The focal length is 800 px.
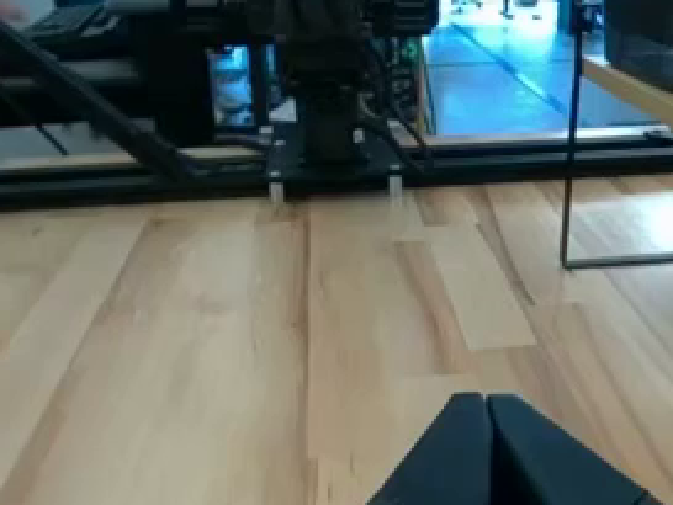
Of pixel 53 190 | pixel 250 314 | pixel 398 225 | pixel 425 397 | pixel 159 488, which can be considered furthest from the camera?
pixel 53 190

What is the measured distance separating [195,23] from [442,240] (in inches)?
9.31

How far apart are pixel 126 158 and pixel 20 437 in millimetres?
443

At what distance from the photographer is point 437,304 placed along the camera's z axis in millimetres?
518

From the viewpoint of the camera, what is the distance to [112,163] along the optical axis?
2.620 feet

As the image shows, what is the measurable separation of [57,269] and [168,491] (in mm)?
297

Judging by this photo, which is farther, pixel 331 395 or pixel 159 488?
pixel 331 395

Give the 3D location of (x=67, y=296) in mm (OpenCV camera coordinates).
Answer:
(-181, 31, 565)

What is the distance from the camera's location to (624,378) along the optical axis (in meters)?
0.42

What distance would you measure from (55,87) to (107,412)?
16.03 inches

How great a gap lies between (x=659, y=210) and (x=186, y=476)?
46.4 cm

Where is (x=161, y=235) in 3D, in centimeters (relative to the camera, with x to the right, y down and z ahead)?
(-13.9, -1.3, 66.7)

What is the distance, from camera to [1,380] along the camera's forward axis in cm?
46.6

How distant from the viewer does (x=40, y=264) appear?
2.053 ft

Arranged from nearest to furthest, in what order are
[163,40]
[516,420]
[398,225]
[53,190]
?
[516,420], [398,225], [53,190], [163,40]

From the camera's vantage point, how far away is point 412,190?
0.73 metres

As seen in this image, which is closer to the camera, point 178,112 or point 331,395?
point 331,395

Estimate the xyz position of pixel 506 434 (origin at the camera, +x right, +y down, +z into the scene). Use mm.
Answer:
(20, 21, 89)

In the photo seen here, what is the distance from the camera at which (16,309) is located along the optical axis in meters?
0.55

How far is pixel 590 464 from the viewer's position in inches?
3.12

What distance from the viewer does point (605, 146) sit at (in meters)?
0.77

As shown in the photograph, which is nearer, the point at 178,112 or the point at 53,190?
the point at 53,190

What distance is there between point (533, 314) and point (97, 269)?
321mm
